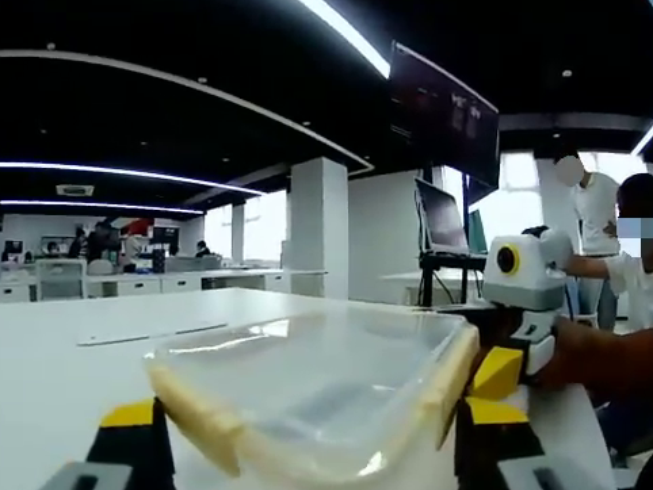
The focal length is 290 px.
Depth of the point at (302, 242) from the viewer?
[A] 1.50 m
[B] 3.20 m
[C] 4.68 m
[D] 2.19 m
[C] 4.68 m
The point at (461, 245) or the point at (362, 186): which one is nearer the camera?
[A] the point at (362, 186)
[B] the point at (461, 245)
[B] the point at (461, 245)
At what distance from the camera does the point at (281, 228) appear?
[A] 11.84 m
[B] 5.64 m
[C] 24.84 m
[B] 5.64 m
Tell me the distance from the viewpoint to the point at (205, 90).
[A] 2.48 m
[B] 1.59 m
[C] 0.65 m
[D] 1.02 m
[A] 2.48 m
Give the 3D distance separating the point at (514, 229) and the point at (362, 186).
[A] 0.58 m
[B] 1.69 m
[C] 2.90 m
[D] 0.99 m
[C] 2.90 m
